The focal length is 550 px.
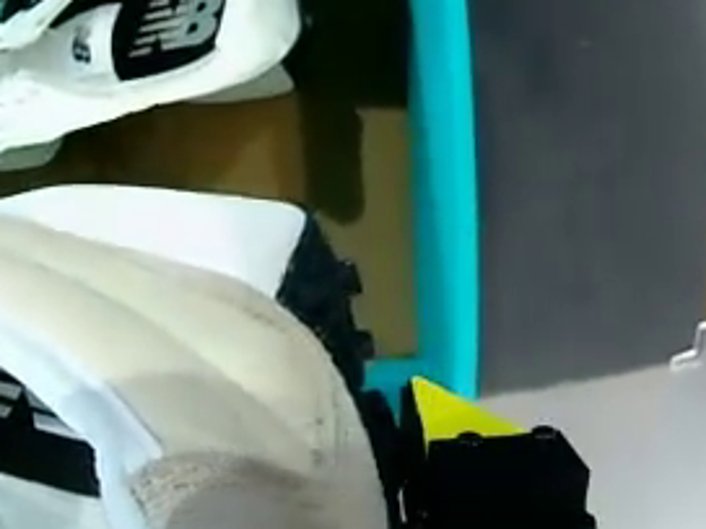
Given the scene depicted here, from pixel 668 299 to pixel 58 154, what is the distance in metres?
0.461

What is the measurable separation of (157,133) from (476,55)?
0.695ft

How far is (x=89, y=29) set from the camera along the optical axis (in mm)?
227

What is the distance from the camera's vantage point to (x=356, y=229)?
0.350 m

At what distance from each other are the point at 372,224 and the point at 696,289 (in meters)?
0.267

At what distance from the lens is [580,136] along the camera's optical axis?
34.2 centimetres

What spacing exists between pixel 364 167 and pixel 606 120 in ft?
0.558

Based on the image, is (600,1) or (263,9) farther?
(600,1)

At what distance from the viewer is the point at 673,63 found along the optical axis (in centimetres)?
32.6

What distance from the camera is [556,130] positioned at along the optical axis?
341mm

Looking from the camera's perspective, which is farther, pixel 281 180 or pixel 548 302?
pixel 548 302

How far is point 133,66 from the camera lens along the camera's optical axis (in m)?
0.274

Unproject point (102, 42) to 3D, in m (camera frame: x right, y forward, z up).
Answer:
(-0.121, 0.226, 0.101)

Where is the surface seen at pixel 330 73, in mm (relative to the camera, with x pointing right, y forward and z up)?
(-14, 321, 116)

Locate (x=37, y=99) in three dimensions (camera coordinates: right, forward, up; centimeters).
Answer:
(-15.4, 22.6, 7.4)

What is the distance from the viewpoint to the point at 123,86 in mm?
233

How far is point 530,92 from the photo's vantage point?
1.092 ft

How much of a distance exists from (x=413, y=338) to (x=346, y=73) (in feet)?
0.590

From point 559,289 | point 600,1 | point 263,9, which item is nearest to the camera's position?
point 263,9

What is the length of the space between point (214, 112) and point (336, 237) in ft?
0.363

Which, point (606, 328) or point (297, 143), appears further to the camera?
point (606, 328)

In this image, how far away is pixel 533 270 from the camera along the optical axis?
36.9cm

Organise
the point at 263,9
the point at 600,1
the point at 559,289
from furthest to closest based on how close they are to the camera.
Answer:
the point at 559,289 → the point at 600,1 → the point at 263,9
